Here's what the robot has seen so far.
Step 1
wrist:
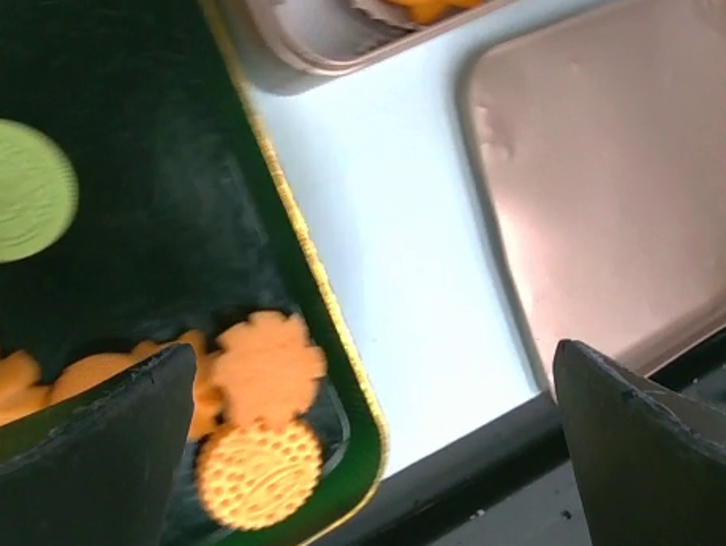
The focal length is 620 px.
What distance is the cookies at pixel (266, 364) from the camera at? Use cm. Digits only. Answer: 23.2
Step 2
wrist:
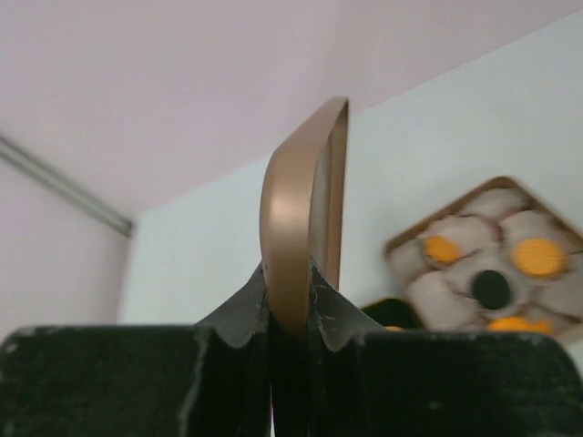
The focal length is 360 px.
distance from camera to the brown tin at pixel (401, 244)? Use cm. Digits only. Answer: 46.8
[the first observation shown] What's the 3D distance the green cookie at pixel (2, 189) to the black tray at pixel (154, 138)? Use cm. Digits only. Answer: 5.1
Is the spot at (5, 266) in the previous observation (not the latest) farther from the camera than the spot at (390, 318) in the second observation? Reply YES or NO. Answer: NO
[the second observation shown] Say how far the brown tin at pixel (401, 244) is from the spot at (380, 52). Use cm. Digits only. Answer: 33.6
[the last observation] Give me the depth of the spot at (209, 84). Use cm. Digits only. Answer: 59.3
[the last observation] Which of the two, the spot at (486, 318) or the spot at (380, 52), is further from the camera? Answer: spot at (380, 52)
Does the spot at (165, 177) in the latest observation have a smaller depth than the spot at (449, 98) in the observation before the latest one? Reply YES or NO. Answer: NO
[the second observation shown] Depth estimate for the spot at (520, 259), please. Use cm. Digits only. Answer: 41.2
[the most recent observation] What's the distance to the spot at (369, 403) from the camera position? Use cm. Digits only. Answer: 3.6
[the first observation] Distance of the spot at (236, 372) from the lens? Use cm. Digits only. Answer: 22.7
